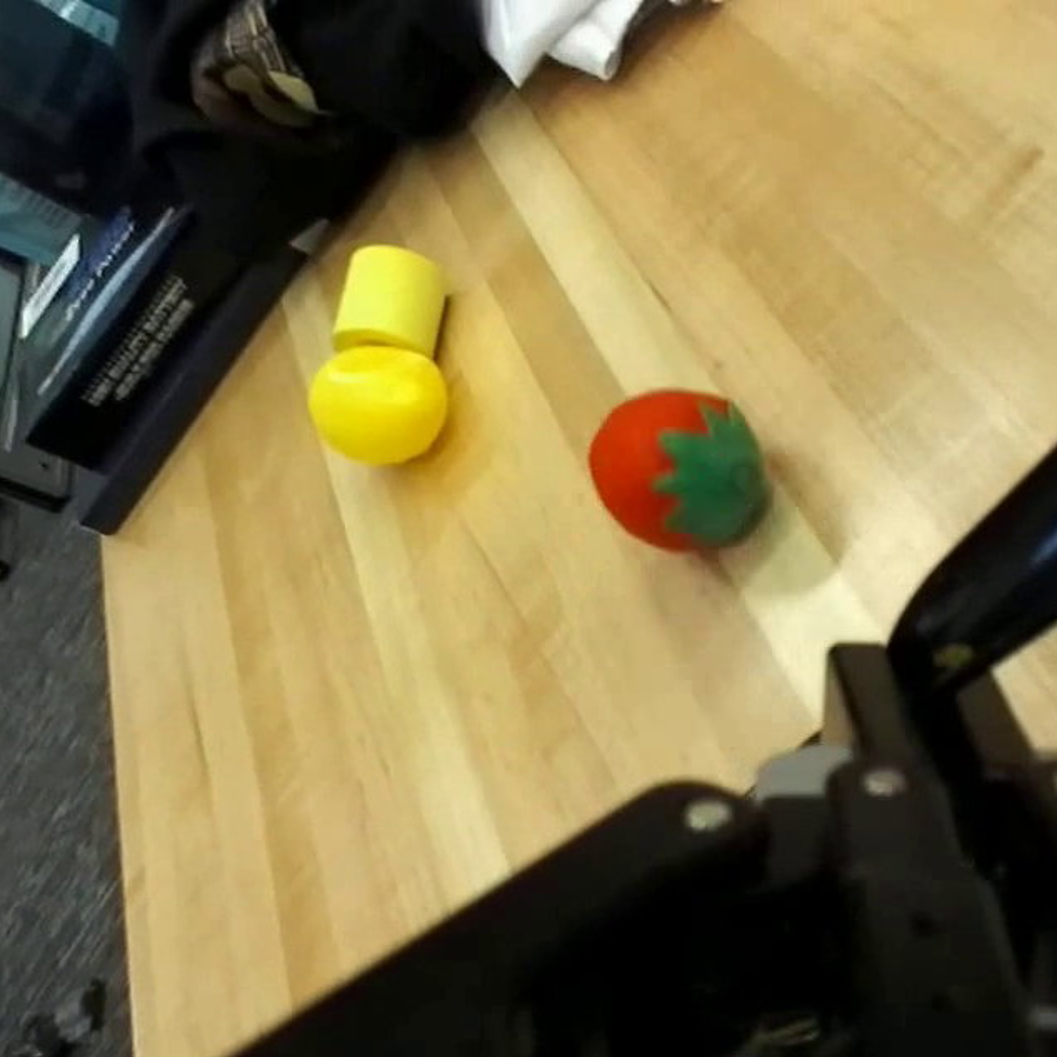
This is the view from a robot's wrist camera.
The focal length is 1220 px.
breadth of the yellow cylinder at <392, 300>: 3.9cm
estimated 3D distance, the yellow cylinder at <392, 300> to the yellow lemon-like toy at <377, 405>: 5.1cm
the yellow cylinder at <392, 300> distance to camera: 45.5cm
